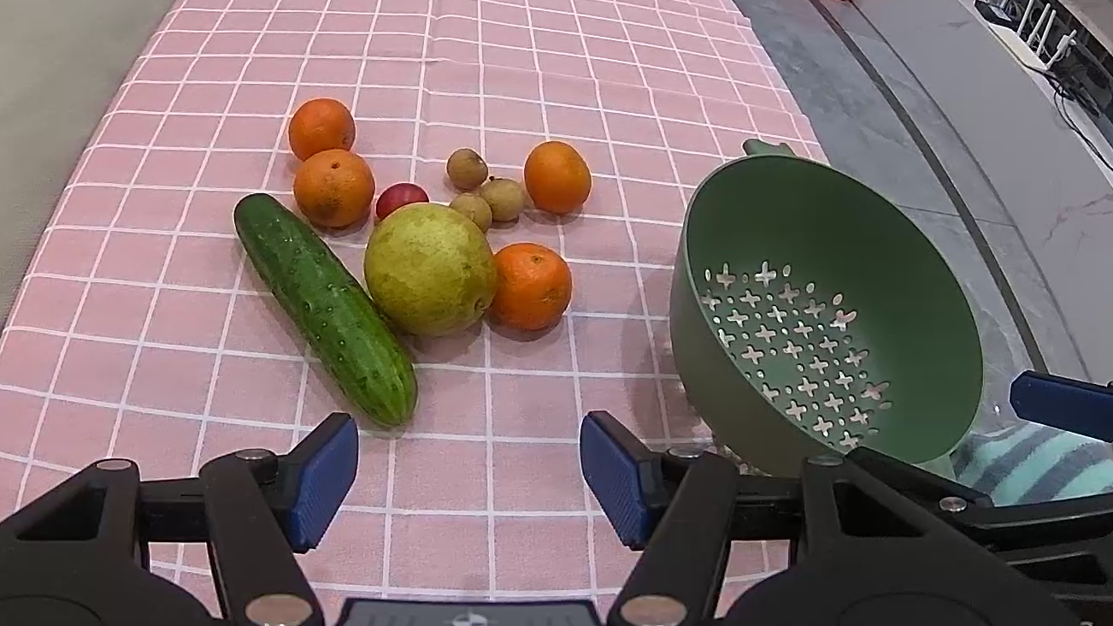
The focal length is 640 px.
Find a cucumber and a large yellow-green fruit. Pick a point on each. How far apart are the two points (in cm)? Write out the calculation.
Cucumber: pixel (325, 310), depth ≈ 29.9 cm
Large yellow-green fruit: pixel (429, 268), depth ≈ 29.3 cm
Difference in the image plane ≈ 5.4 cm
Depth difference = 29.9 - 29.3 = 0.6 cm
Total distance = √(difference in the image plane² + depth difference²) = √(5.4² + 0.6²) = 5.4 cm
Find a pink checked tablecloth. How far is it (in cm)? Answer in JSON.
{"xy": [466, 3], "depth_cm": 56.3}
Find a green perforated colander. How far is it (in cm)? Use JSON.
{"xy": [826, 310], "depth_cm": 37.2}
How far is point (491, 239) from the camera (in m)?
0.386
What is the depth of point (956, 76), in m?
1.344
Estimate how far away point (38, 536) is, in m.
0.069
